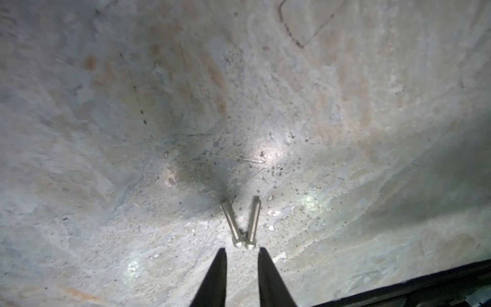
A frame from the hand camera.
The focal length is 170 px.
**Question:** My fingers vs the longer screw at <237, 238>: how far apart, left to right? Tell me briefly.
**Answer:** From here, 0.4 cm to the left.

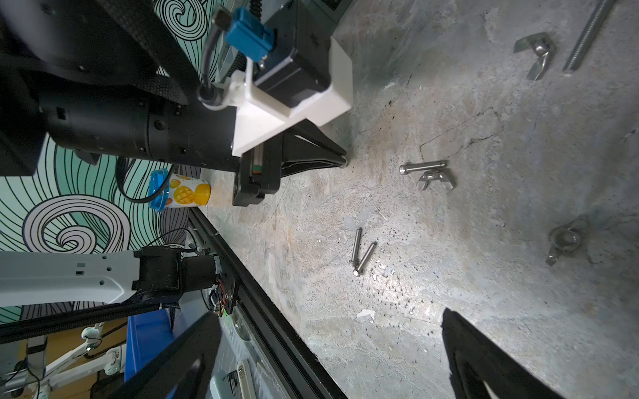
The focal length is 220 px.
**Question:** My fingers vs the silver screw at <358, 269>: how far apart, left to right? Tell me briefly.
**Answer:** From here, 3.1 cm to the right.

